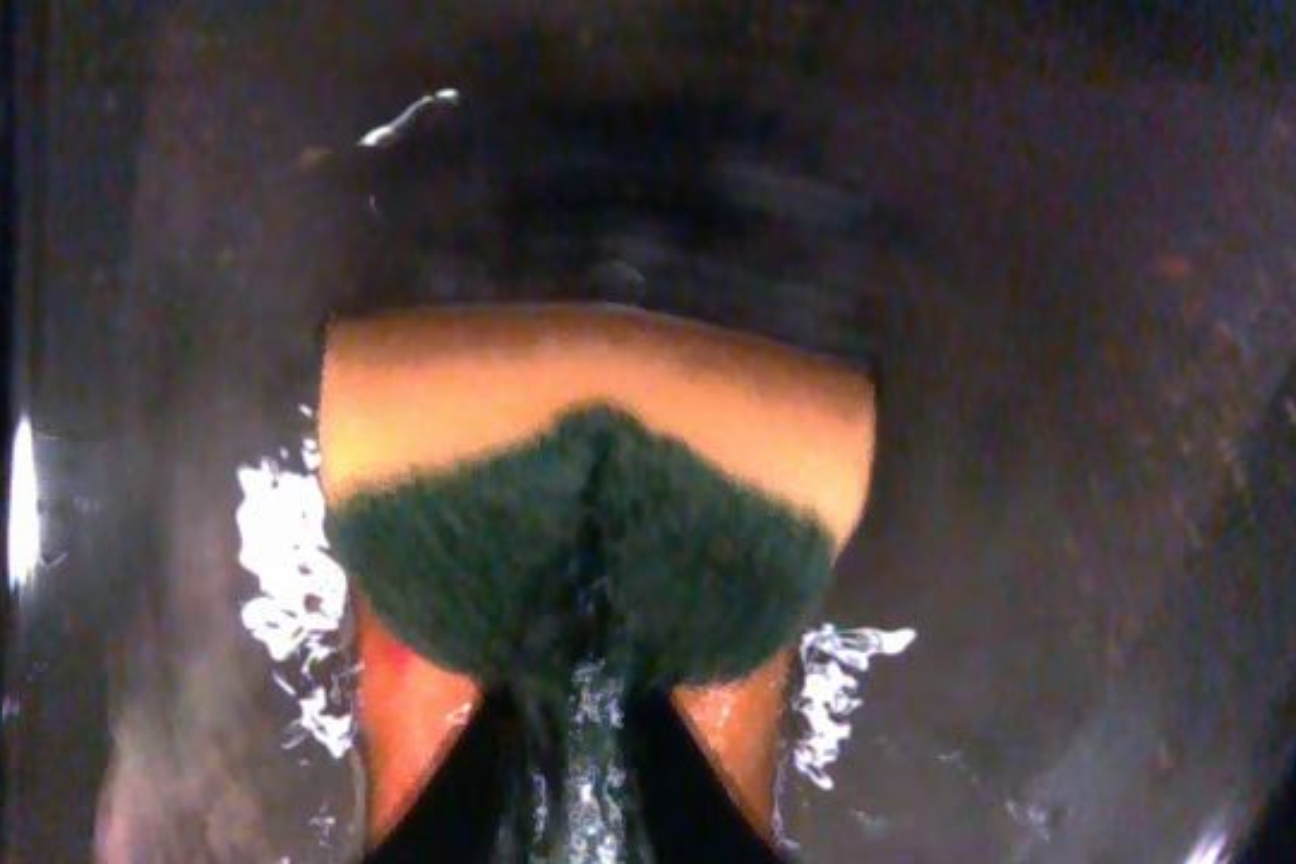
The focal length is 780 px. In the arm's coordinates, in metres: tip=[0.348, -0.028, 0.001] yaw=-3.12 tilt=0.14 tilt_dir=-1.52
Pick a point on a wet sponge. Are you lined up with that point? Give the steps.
Wet sponge: at (594, 541)
Where the gripper would land: (569, 652)
Error right in the image ≈ 0.003 m
Error up in the image ≈ 0.028 m
Image right, in the arm's axes = (cos(yaw), sin(yaw)) = (cos(-3.12), sin(-3.12)) = (-1.000, -0.022)
Image up, in the arm's axes = (-sin(yaw), cos(yaw)) = (0.022, -1.000)
Move = error right × image right + error up × image up = 0.003 × (-1.000, -0.022) + 0.028 × (0.022, -1.000) = (-0.002, -0.028) m
Target = tip + move = (0.348, -0.028) + (-0.002, -0.028) = (0.346, -0.056) m
Length of the move = √((-0.002)² + (-0.028)²) = 0.028 m
Lined up (within 0.02 m)? 0.028 ≥ 0.02, so no
